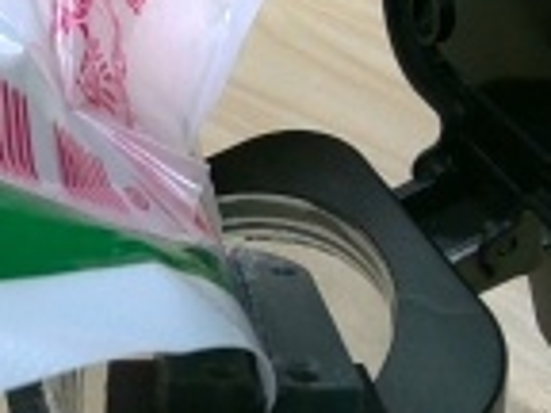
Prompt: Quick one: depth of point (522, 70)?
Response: The depth is 12.8 centimetres.

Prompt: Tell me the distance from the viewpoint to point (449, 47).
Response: It's about 14.5 centimetres away.

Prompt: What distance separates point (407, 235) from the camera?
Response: I'd say 13.9 centimetres.

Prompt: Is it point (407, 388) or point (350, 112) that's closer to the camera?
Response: Point (407, 388) sits closer.

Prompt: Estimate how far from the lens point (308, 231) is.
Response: I'd estimate 15.4 centimetres.

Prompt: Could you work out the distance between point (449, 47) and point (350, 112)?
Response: 14.4 centimetres or so.

